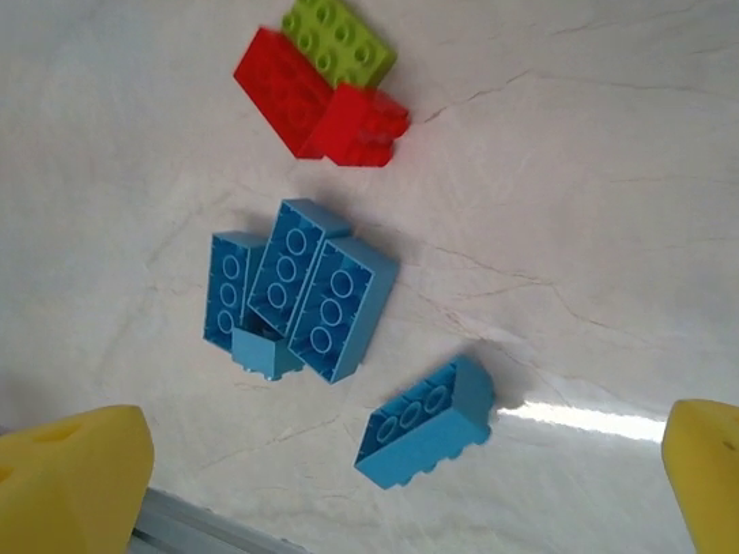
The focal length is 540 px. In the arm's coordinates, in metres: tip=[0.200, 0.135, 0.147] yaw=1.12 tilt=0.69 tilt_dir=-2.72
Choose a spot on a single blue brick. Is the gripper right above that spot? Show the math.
Single blue brick: at (426, 422)
Spot straight below the gripper: (592, 306)
Offset right in the image: about -0.057 m
Offset up in the image: about -0.046 m
Image right, in the arm's axes = (cos(yaw), sin(yaw)) = (cos(1.12), sin(1.12)) = (0.436, 0.900)
Image up, in the arm's axes = (-sin(yaw), cos(yaw)) = (-0.900, 0.436)
Move = offset right * image right + offset up * image up = -0.057 * (0.436, 0.900) + (-0.046) * (-0.900, 0.436) = (0.017, -0.071) m
Target = tip + move = (0.200, 0.135) + (0.017, -0.071) = (0.217, 0.064) m
Length of the move = sqrt(0.017^2 + (-0.071)^2) = 0.073 m
Lined up (within 0.02 m)? 0.073 >= 0.02, so no
